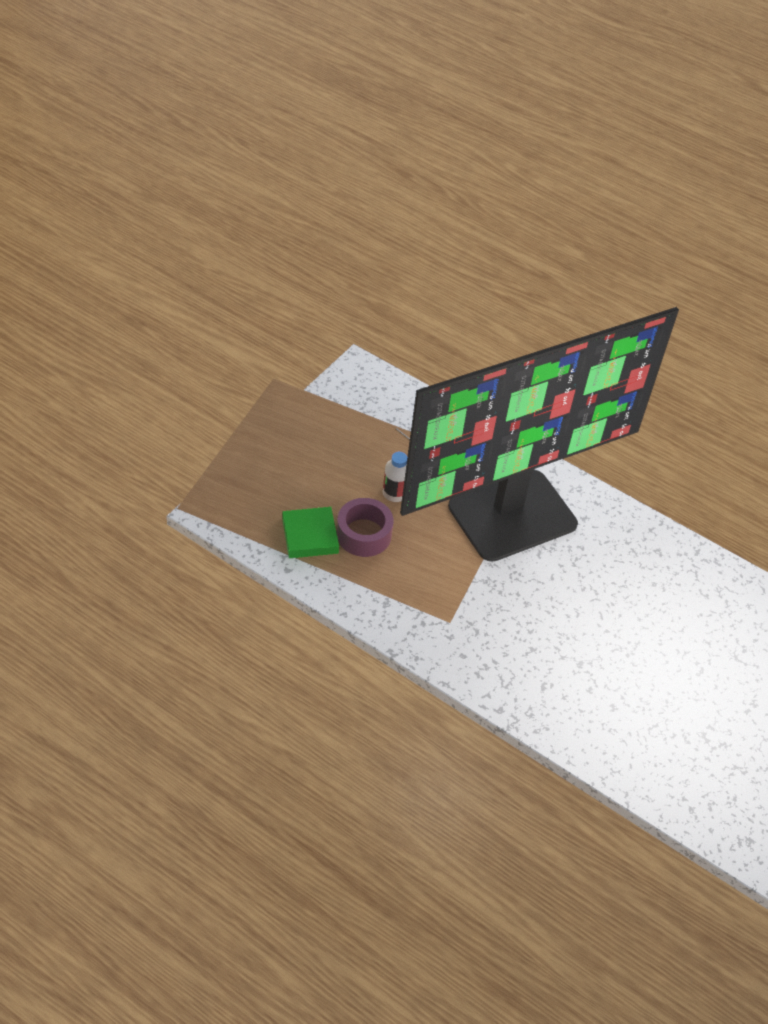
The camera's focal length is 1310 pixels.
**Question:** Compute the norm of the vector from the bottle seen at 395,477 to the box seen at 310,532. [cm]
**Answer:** It comes to 20 cm.

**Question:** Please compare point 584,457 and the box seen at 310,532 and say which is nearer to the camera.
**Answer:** The box seen at 310,532 is the nearer one.

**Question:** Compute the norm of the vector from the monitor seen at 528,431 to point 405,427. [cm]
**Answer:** It's about 40 cm.

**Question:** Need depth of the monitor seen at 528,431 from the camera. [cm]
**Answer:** That's 237 cm.

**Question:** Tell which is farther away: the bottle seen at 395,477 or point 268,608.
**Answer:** Point 268,608 lies farther out.

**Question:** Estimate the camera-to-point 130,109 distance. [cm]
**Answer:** Roughly 487 cm.

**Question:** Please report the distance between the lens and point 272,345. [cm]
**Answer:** I'd estimate 414 cm.

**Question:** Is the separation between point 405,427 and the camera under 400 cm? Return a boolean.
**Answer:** true

